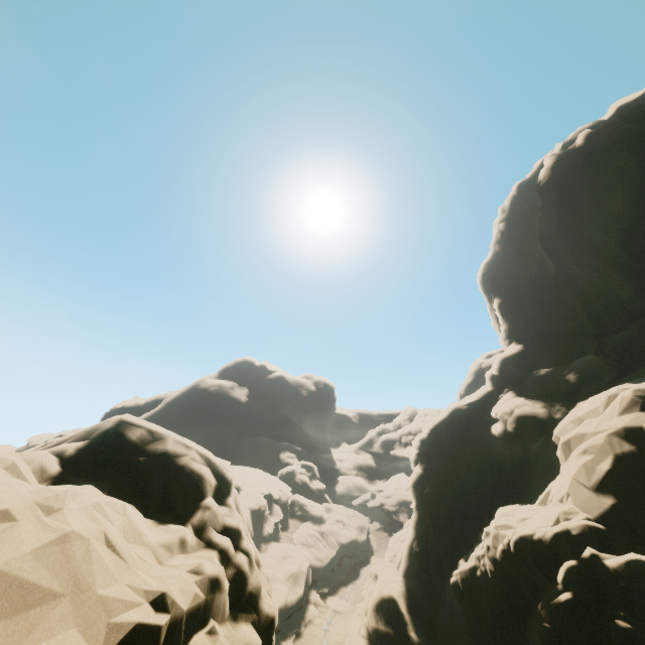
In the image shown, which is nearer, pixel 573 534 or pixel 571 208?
pixel 573 534

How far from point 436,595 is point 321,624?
13.3 metres

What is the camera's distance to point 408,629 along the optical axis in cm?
2281

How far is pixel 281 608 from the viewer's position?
27719 millimetres

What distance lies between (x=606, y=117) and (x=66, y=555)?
4341 cm

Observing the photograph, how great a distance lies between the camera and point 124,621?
12.1ft

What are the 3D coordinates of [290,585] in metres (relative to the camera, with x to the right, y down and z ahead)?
(-3.02, 24.98, 30.69)

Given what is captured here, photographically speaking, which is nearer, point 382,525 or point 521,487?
point 521,487

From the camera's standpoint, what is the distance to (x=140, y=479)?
6.76 meters

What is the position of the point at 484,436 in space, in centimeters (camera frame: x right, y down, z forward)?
(1319, 933, 2630)

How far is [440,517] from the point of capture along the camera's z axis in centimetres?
2473

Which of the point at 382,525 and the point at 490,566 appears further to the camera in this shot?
the point at 382,525

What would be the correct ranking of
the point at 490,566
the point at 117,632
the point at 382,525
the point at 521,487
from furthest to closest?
the point at 382,525
the point at 521,487
the point at 490,566
the point at 117,632

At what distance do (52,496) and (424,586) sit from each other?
29.3 metres

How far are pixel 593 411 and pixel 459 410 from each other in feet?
37.8

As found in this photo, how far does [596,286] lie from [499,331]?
10354 mm

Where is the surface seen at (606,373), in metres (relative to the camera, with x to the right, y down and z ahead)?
(20.54, 3.68, 23.34)

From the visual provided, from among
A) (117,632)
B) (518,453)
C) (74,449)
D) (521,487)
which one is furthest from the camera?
(518,453)

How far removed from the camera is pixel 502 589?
16844 mm

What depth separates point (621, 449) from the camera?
50.2ft

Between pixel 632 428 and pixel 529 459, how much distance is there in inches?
355

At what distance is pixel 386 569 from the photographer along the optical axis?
96.8 ft

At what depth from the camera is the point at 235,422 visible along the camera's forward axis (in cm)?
7131
